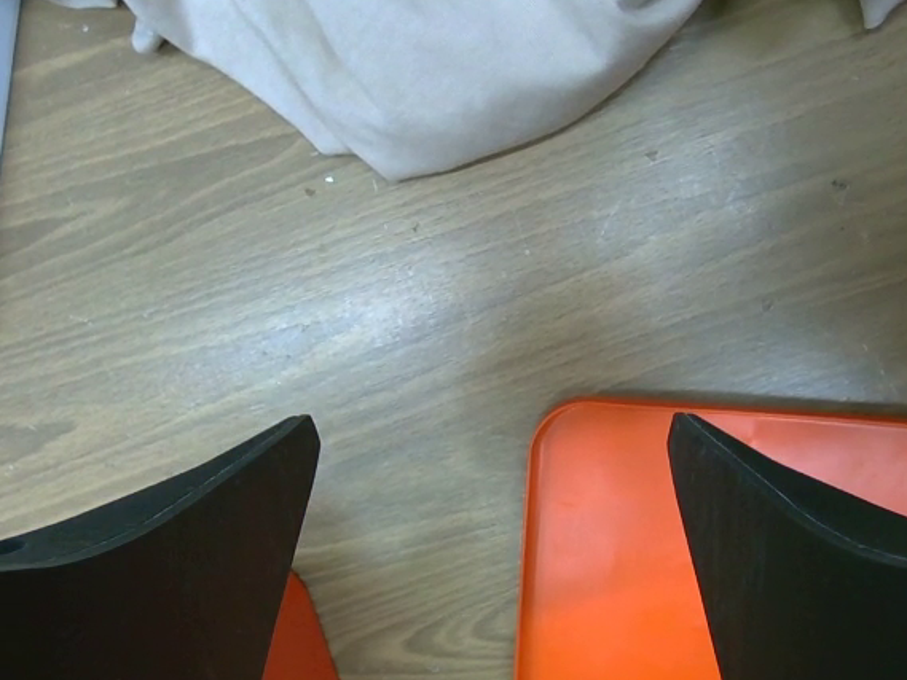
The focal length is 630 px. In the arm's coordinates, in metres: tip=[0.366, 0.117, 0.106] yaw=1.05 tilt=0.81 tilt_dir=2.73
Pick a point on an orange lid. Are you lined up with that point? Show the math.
Orange lid: pixel (638, 601)
Going straight down, the gripper lands at: (527, 383)
Error right in the image ≈ 0.043 m
Error up in the image ≈ -0.086 m
Image right, in the arm's axes = (cos(yaw), sin(yaw)) = (cos(1.05), sin(1.05)) = (0.498, 0.867)
Image up, in the arm's axes = (-sin(yaw), cos(yaw)) = (-0.867, 0.498)
Move = error right × image right + error up × image up = 0.043 × (0.498, 0.867) + (-0.086) × (-0.867, 0.498) = (0.096, -0.006) m
New position = tip + move = (0.366, 0.117) + (0.096, -0.006) = (0.462, 0.111) m
Length of the move = √(0.096² + (-0.006)²) = 0.096 m
Lined up (within 0.02 m)? 0.096 ≥ 0.02, so no
